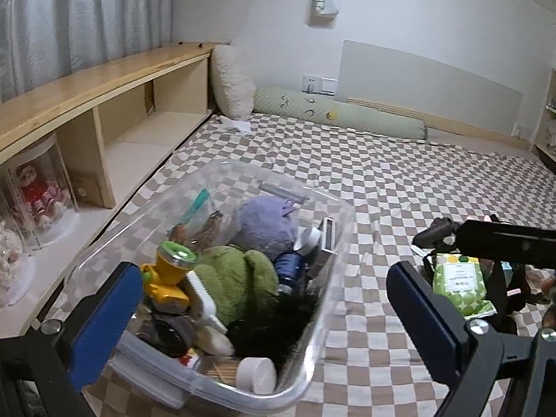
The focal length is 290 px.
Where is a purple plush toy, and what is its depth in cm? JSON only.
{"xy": [266, 224], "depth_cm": 42.7}
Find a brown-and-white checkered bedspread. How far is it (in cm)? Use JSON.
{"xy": [372, 396], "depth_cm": 33.9}
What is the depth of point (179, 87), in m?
1.171
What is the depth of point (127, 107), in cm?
103.0
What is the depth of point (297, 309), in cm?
32.8
